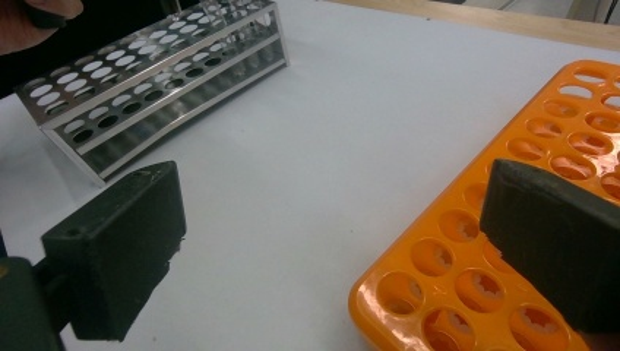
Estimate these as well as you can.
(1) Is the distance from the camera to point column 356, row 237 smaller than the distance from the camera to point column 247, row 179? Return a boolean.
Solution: true
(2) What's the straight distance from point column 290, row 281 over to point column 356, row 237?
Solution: 51 mm
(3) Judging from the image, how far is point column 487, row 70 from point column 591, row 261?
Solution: 303 mm
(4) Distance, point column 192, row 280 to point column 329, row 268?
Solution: 91 mm
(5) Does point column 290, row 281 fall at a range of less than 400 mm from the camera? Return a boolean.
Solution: true
